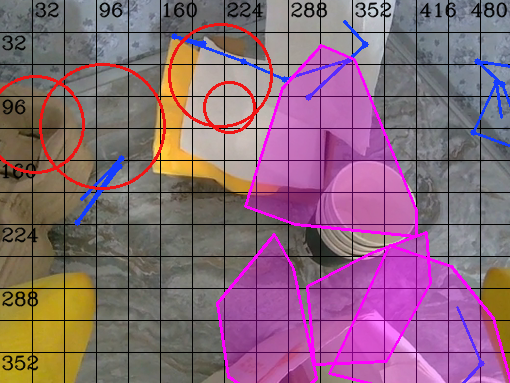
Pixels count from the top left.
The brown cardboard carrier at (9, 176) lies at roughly 36.3 centimeters from the camera.
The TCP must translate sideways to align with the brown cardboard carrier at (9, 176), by 26.0 centimeters to the left.
